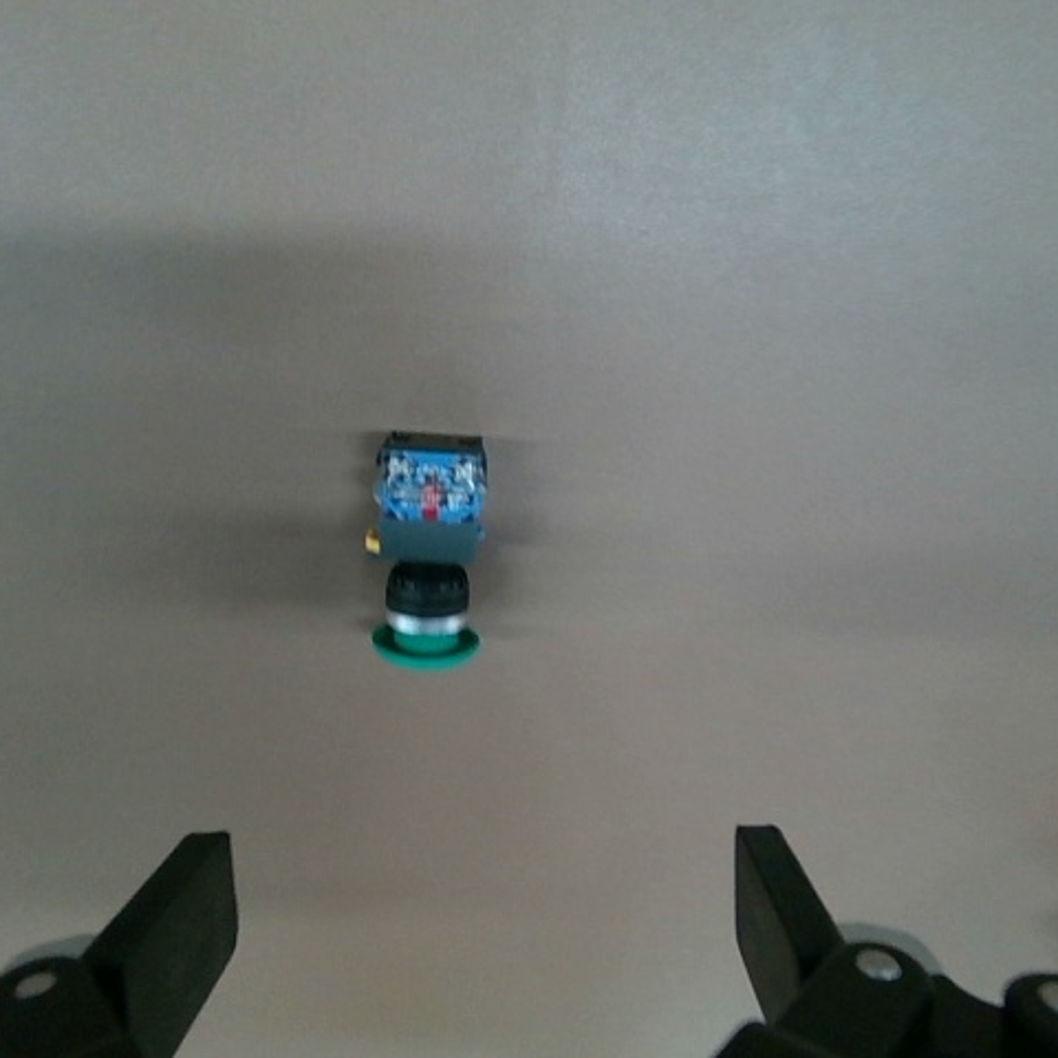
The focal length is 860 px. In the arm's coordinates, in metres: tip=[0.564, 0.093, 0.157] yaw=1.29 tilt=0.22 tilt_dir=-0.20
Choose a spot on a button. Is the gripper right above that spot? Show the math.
Button: at (430, 554)
Where the gripper would land: (499, 553)
Offset right in the picture ≈ -0.023 m
Offset up in the picture ≈ 0.010 m
Picture right, in the arm's axes = (cos(yaw), sin(yaw)) = (cos(1.29), sin(1.29)) = (0.277, 0.961)
Picture up, in the arm's axes = (-sin(yaw), cos(yaw)) = (-0.961, 0.277)
Move = offset right × picture right + offset up × picture up = -0.023 × (0.277, 0.961) + 0.010 × (-0.961, 0.277) = (-0.016, -0.019) m
New position = tip + move = (0.564, 0.093) + (-0.016, -0.019) = (0.548, 0.074) m
Length of the move = √((-0.016)² + (-0.019)²) = 0.025 m
Lined up (within 0.02 m)? 0.025 ≥ 0.02, so no
